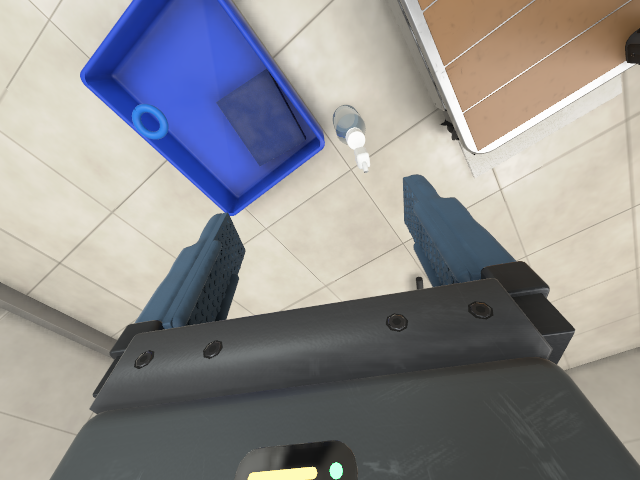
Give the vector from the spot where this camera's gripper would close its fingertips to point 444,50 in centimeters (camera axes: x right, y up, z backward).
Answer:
(20.7, 30.0, -29.5)

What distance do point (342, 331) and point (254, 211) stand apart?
2.429 ft

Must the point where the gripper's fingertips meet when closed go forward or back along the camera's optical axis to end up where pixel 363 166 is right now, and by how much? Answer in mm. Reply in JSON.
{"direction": "forward", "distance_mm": 273}

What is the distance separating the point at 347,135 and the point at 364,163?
0.09 m

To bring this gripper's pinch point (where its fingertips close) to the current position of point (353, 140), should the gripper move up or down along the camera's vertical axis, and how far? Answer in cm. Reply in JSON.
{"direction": "up", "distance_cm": 16.2}

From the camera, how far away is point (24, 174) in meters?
0.69

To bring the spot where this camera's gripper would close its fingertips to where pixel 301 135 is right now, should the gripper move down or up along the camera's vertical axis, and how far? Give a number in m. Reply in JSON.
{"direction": "up", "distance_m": 0.226}

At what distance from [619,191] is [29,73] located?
1.48 m

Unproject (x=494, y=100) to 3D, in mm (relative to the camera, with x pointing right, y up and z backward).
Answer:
(317, 254, -493)

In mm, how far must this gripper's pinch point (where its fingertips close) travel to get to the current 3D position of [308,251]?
706

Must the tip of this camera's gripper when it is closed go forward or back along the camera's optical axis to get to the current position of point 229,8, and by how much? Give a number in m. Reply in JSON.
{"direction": "forward", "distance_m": 0.297}

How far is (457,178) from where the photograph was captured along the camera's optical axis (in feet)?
2.39

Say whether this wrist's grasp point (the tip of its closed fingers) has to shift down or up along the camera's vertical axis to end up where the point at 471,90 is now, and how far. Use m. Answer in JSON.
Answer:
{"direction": "up", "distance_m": 0.253}

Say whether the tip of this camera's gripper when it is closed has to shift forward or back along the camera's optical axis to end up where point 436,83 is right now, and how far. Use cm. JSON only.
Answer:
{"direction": "forward", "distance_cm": 32.8}

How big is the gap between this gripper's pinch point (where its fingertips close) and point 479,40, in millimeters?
500

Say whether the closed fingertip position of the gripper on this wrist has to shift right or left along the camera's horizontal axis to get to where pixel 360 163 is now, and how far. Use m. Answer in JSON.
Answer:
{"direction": "right", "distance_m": 0.066}

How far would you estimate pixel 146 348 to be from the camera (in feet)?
0.23

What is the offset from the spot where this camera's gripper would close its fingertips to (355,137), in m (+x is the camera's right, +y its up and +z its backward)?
(0.063, 0.167, -0.323)

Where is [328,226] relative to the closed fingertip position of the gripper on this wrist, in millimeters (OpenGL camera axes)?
(26, 27, -652)

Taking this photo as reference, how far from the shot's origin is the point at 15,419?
79.8cm
